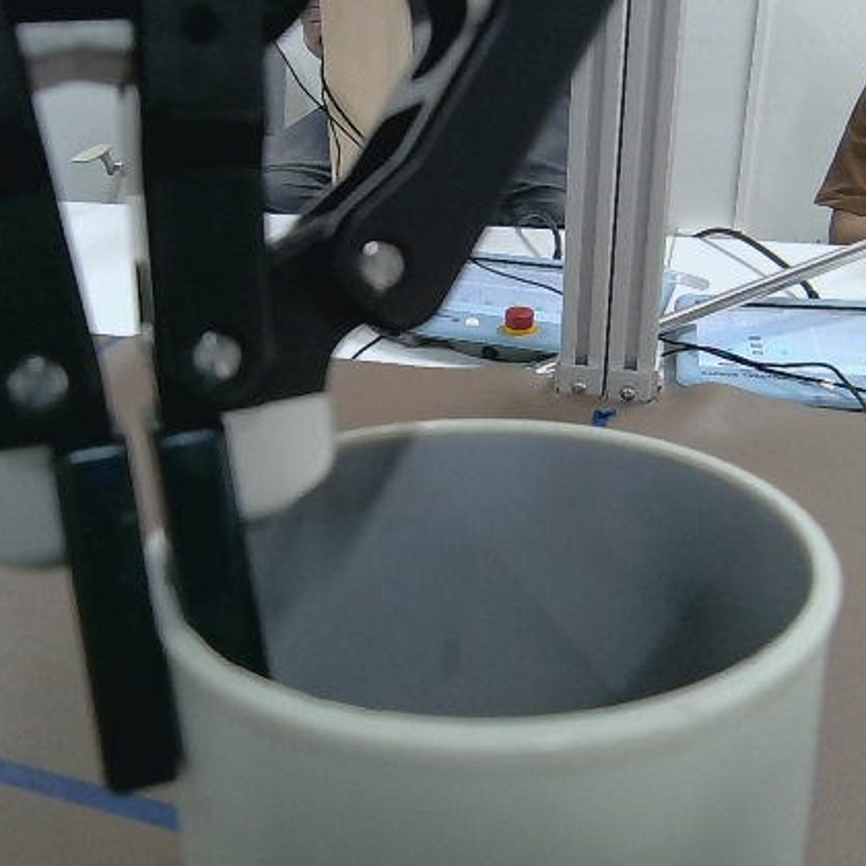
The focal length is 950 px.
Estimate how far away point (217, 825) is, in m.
0.111
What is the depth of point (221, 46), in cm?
10.4
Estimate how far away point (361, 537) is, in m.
0.170
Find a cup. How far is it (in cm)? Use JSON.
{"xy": [545, 634], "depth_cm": 17.3}
